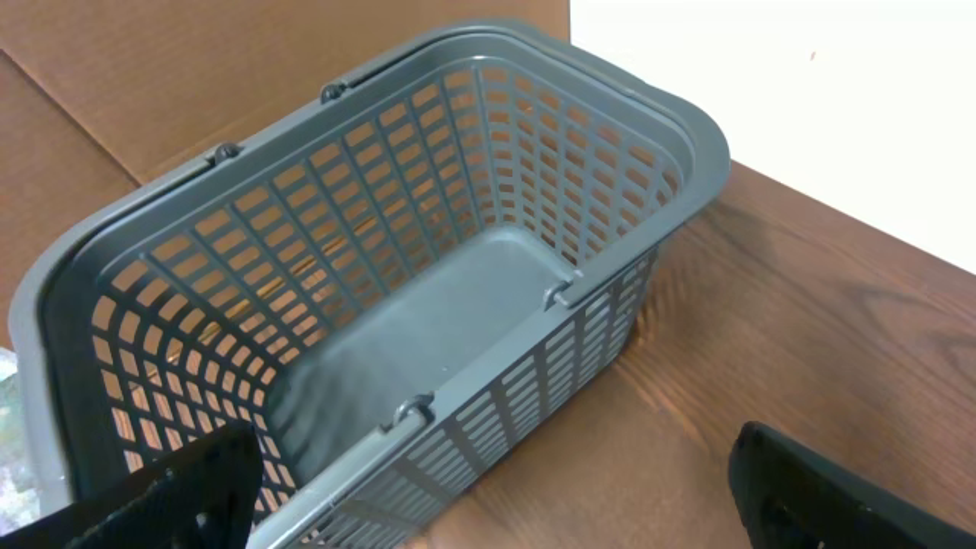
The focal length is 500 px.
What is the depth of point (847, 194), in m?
0.581
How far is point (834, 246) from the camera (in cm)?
57.2
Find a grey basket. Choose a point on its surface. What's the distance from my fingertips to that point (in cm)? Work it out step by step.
Where the fingertips would meet: at (486, 450), depth ≈ 9.5 cm
Grey basket: at (363, 287), depth ≈ 54.8 cm
Forward = object depth - fingertip depth = 54.8 - 9.5 = 45.3 cm
Right of the fingertips ≈ -14.0 cm
Down from the fingertips ≈ -2.0 cm
Straight-line distance = √(forward² + right² + down²) = √(45.3² + (-14.0)² + (-2.0)²) = 47.5 cm
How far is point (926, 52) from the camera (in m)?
0.441
